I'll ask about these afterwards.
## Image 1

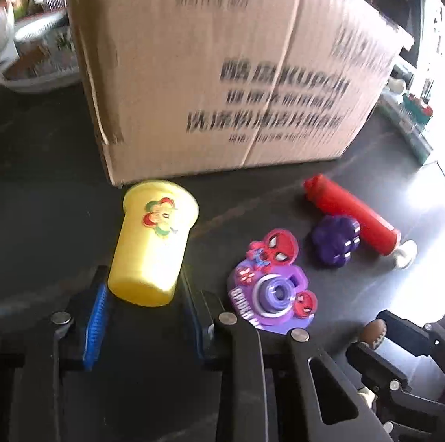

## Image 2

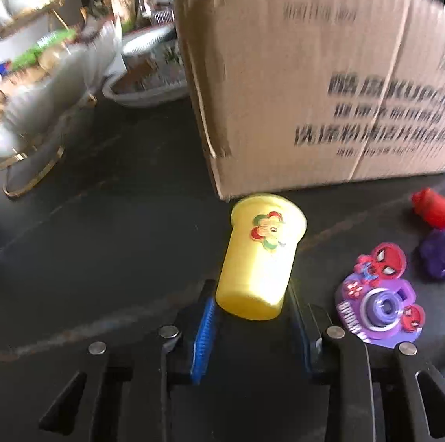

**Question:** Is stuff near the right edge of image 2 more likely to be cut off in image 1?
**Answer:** no

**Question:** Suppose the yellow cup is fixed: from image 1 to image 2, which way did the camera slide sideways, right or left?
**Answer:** left

